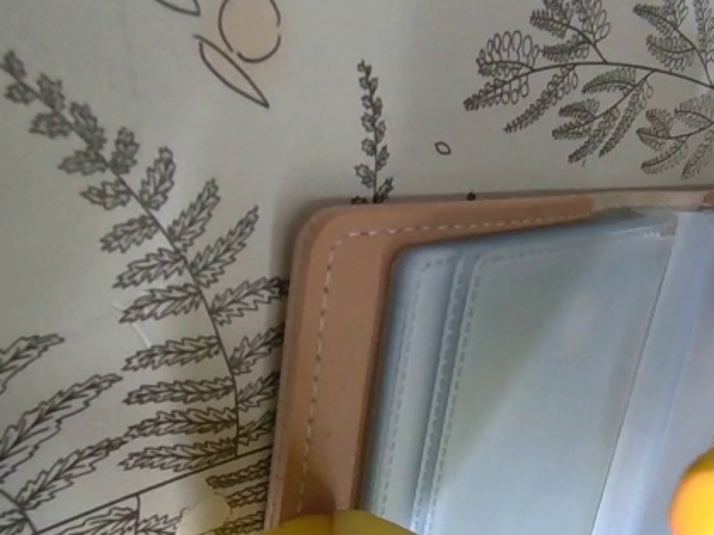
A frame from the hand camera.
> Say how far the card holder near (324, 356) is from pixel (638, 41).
approx. 0.079 m
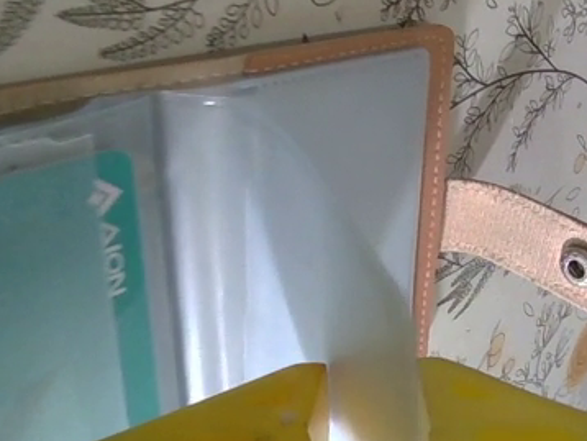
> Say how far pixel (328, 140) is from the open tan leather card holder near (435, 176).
approx. 0.042 m
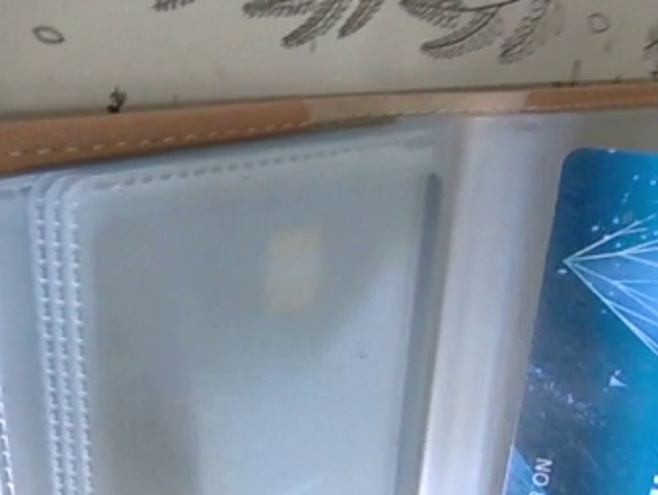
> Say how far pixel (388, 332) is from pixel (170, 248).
approx. 0.040 m
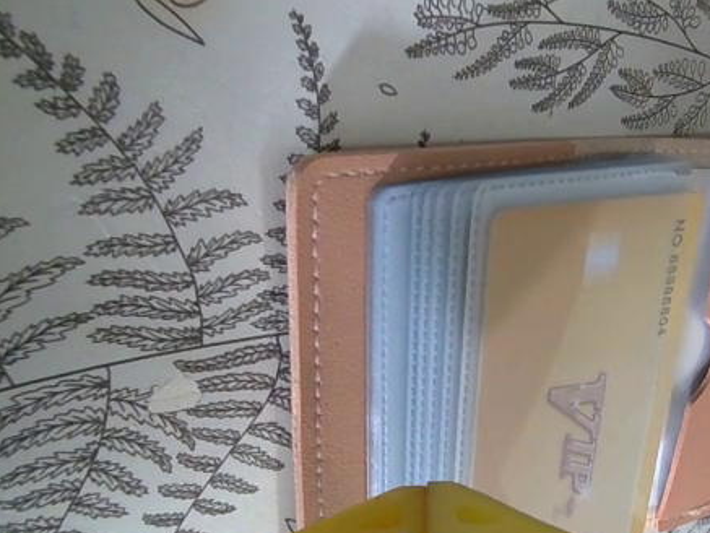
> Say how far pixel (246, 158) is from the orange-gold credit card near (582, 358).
approx. 0.071 m
